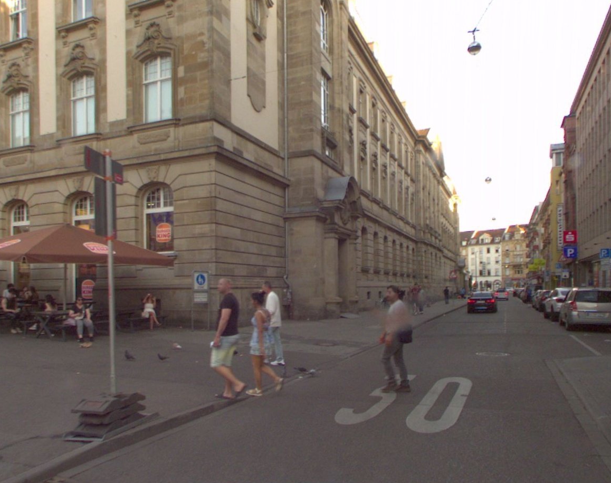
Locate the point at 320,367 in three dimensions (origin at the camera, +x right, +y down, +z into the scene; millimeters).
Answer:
(270, 2628, 10592)

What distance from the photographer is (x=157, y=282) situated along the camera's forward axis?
62.0ft

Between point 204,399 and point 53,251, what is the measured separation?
362 inches

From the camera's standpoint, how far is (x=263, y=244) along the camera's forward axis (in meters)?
21.9

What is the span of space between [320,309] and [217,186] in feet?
26.4

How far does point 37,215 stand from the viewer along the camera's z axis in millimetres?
21504

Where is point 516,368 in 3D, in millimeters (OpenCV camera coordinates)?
(4052, 2445, 10066)

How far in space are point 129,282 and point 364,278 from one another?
1858 centimetres

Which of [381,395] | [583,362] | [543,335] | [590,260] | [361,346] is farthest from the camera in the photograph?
[590,260]

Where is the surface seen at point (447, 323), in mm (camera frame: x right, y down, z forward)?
(6456, 3820, 24022)

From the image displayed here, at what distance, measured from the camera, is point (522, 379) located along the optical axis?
8939 millimetres

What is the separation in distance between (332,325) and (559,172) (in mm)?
58334

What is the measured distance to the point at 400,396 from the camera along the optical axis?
766cm

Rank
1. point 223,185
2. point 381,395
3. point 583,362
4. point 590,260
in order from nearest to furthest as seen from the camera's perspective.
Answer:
1. point 381,395
2. point 583,362
3. point 223,185
4. point 590,260

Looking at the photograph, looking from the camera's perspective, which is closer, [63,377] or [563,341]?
[63,377]

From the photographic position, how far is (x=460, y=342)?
15.2 metres

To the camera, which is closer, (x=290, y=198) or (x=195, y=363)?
(x=195, y=363)

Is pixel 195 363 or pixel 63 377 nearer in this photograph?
pixel 63 377

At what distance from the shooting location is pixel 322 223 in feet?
80.5

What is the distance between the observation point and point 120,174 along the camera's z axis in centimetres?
593

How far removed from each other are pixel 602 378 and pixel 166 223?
51.1 feet

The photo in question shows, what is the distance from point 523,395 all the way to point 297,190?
58.5 feet

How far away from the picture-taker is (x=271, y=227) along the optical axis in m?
22.9
